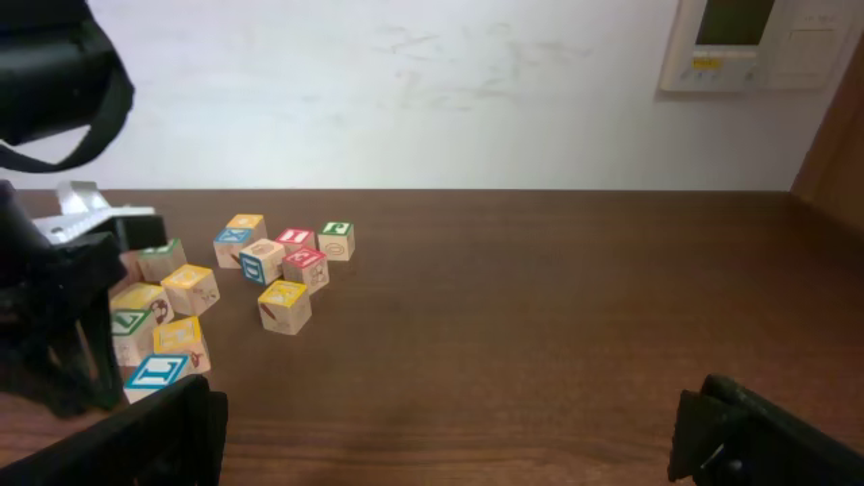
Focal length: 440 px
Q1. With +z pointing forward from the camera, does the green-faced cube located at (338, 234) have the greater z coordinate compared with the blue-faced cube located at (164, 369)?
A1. yes

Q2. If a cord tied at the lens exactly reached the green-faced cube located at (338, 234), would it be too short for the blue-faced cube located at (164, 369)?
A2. no

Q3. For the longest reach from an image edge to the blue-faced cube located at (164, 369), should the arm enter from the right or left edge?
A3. right

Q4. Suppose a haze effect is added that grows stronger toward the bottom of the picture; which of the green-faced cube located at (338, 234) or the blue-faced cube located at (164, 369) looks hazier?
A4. the blue-faced cube

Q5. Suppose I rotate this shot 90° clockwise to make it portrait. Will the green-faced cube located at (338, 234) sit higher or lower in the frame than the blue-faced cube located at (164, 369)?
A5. lower

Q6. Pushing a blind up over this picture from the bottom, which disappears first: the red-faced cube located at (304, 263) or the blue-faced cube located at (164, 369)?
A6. the blue-faced cube

